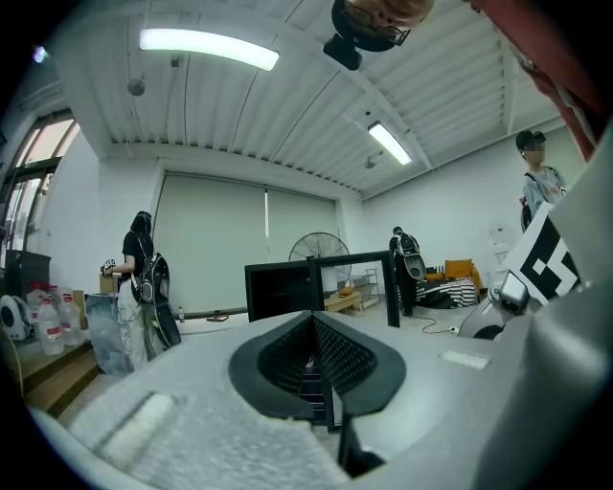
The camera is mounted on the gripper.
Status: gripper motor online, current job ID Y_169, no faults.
Work out how far the spot at (268, 232) is from the camera's viewpoint. (Unit: feet) Tell me briefly. About 8.2 feet.
Does the spot at (368, 188) appear deeper in the image than the point at (283, 287)? yes
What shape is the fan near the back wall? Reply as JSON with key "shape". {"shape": "round"}
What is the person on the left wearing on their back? A backpack
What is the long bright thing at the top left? A ceiling light
How far away does the spot at (175, 258) sit from the point where this was shot? (Unit: feet) Tell me briefly. About 5.3 feet.
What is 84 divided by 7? 84 divided by 7 is 12.
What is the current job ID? The current job ID is Y_169.
